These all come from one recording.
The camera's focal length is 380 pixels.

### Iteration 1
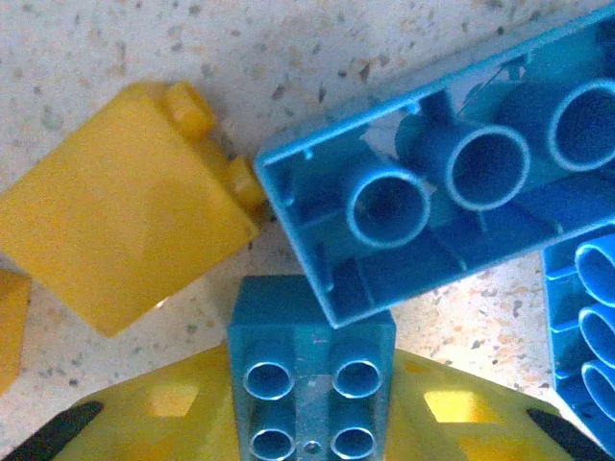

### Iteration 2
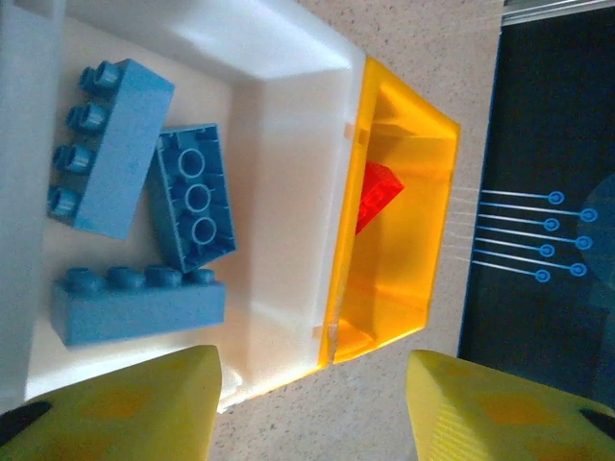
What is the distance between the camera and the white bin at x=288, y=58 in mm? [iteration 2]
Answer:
157 mm.

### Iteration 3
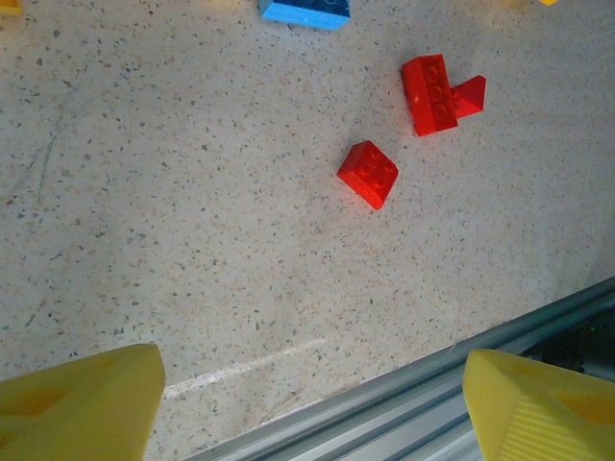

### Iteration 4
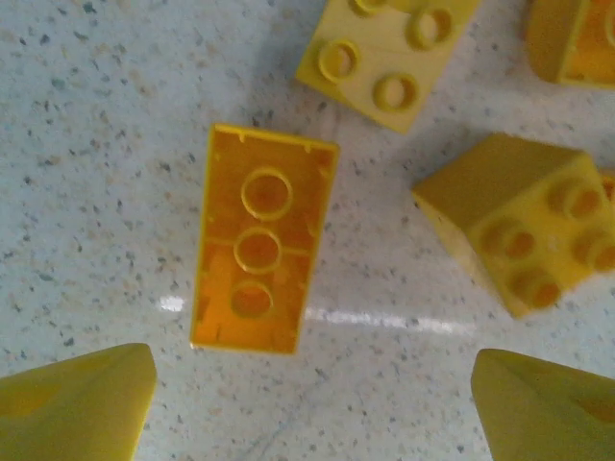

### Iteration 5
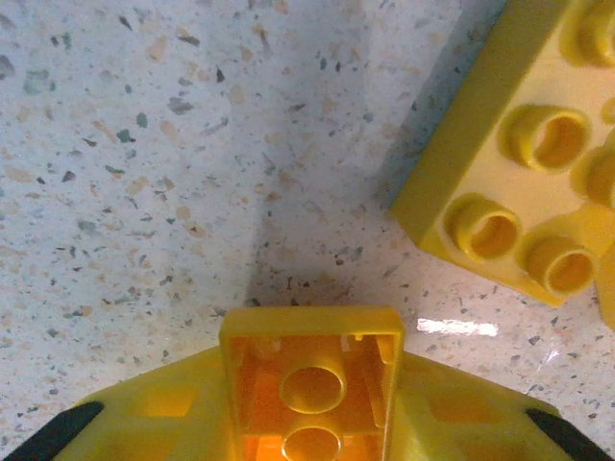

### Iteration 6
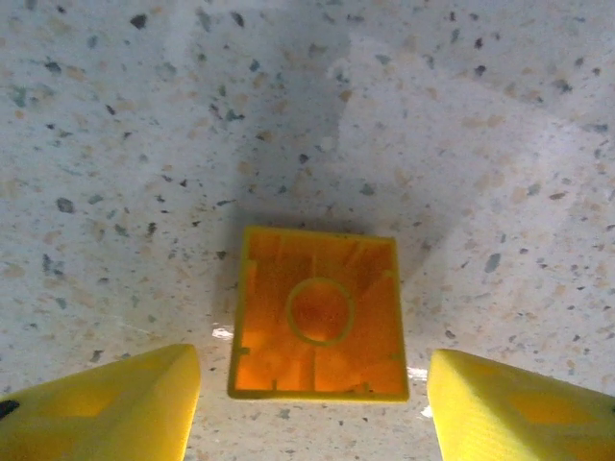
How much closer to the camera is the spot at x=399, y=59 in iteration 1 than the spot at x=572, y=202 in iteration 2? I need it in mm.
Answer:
419 mm.
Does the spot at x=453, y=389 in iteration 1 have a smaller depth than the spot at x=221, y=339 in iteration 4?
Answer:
Yes.
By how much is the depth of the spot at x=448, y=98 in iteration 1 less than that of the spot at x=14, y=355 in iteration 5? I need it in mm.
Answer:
31 mm.
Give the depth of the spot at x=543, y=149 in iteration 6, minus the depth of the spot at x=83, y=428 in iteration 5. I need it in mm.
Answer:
27 mm.
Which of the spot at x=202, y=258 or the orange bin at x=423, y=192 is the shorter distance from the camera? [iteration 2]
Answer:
The spot at x=202, y=258.
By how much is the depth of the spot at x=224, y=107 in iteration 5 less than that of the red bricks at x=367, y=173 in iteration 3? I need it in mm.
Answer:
210 mm.
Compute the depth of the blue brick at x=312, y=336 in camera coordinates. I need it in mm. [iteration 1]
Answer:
71 mm.
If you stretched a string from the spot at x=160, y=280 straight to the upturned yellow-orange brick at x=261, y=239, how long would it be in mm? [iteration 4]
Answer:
46 mm.
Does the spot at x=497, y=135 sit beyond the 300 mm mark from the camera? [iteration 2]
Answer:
Yes.
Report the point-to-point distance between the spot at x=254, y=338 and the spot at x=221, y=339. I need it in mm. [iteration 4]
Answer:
9 mm.
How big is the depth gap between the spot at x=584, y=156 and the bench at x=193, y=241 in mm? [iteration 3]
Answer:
254 mm.
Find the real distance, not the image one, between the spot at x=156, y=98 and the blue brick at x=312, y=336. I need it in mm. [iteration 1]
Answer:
50 mm.
